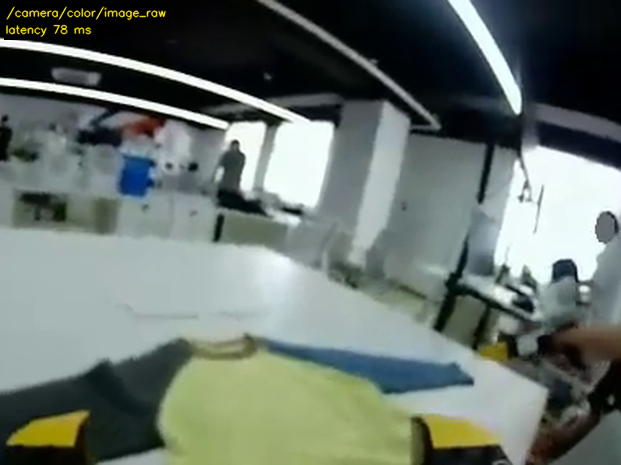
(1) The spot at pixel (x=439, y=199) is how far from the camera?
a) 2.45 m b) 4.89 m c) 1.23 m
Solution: b) 4.89 m
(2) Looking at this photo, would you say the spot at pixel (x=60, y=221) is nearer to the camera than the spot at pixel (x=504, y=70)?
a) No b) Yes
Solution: a) No
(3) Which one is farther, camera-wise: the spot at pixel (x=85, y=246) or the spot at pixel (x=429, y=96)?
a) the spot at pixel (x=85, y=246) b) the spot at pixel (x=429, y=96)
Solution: b) the spot at pixel (x=429, y=96)
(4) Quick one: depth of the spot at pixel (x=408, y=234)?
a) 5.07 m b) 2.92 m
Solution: a) 5.07 m
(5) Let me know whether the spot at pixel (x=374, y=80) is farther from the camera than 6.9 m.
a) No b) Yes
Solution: a) No
